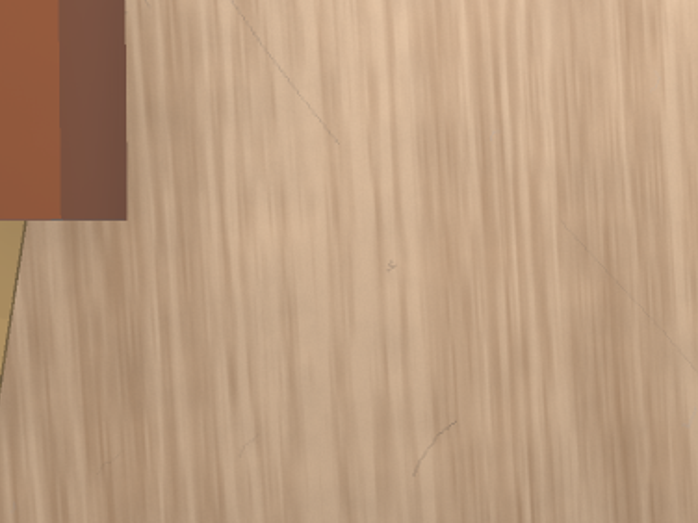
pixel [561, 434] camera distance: 0.286 meters.
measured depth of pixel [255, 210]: 0.283 meters.
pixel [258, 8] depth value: 0.279 meters.
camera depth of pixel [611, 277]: 0.283 meters.
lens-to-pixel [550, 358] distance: 0.285 meters.
